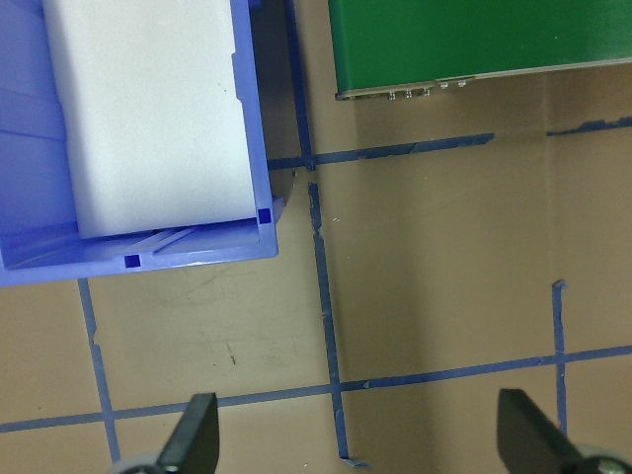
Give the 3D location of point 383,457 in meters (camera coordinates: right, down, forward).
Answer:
(0.069, 0.239, 0.495)

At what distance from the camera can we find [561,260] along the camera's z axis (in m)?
0.465

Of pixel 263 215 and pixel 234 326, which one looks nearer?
pixel 263 215

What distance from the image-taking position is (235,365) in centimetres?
47.7

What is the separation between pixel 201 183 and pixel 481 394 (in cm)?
36.0

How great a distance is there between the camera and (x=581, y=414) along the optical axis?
49.1 cm

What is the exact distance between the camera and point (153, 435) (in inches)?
19.19

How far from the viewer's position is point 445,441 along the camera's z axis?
493 millimetres

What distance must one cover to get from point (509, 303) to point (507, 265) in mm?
41

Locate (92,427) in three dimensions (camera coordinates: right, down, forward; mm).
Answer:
(-242, 202, 485)

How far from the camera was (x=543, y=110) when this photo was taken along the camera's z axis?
1.452 ft

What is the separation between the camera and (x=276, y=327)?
47.2cm

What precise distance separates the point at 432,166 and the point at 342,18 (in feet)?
0.538

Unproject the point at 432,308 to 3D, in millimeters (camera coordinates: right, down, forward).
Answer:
(115, 73, 471)

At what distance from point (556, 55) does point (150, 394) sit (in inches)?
19.54

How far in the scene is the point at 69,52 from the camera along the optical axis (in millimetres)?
401

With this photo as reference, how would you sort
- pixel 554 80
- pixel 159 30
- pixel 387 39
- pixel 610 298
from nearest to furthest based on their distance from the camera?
pixel 387 39 → pixel 159 30 → pixel 554 80 → pixel 610 298

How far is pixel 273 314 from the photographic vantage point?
18.48 inches

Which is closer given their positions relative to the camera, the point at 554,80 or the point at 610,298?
the point at 554,80

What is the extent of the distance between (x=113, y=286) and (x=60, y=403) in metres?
0.141

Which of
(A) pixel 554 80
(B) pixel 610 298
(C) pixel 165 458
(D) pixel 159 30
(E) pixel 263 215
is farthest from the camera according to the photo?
(B) pixel 610 298

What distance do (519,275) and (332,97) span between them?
26.0 cm

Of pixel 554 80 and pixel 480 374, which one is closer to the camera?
pixel 554 80
